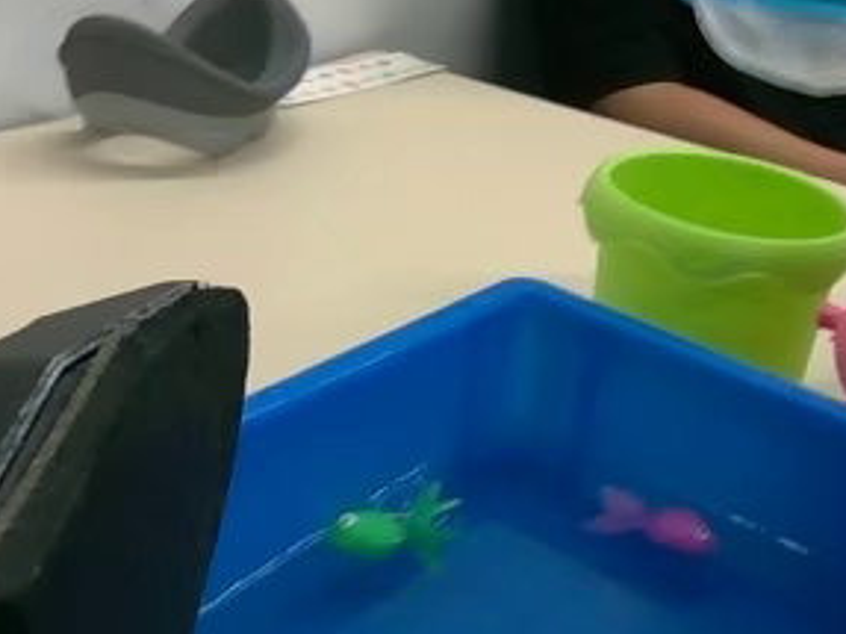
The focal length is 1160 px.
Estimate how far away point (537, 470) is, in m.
0.416
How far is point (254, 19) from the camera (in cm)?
77.1
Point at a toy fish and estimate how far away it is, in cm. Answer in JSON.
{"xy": [375, 538], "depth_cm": 35.6}
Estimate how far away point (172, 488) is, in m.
0.081
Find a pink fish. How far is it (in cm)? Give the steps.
Location: (670, 526)
Edge pixels: (606, 510), (715, 536)
Apparent size = √((715 - 606)² + (536 - 510)²) = 112 px
Actual size ≈ 4.0 cm
Distance from the camera = focal length · actual size / apparent size = 1160 · 4.0 / 112 = 41.4 cm
